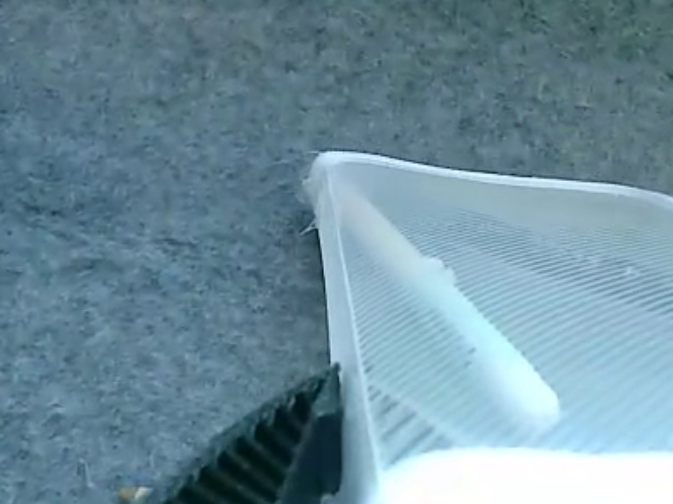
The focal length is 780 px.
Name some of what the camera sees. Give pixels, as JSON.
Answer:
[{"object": "white stick", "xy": [462, 327]}]

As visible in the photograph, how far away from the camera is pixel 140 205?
28.4 centimetres

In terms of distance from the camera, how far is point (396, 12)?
1.043 ft

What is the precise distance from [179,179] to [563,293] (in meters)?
0.14

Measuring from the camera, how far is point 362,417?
123mm

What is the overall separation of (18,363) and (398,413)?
0.18 metres

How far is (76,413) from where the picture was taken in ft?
0.85

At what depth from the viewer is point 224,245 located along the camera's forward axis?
0.923 ft

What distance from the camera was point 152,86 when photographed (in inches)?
11.79

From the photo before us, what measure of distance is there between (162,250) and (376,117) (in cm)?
9.5

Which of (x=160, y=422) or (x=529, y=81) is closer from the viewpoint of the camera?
(x=160, y=422)

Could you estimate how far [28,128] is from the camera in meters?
0.29

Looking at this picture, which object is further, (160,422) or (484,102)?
(484,102)

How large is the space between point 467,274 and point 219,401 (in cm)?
9.4

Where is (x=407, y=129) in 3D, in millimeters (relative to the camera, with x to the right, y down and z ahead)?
(27, -47, 302)

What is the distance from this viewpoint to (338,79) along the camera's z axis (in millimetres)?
306

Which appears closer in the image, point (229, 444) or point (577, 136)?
point (229, 444)

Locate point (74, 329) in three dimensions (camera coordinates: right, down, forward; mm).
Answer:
(-89, 26, 268)
